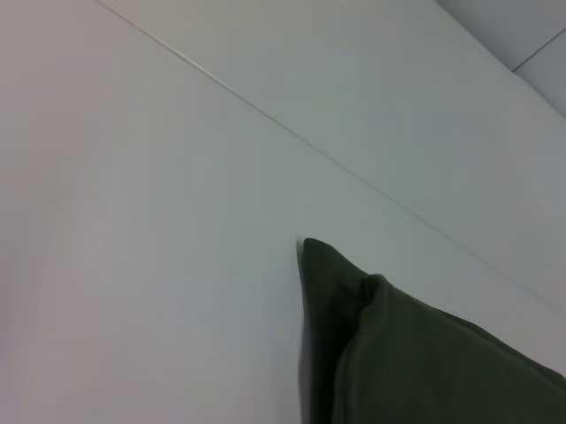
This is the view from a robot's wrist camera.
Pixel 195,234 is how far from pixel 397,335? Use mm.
The distance is about 126 mm.
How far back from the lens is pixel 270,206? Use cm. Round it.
30 cm from the camera.
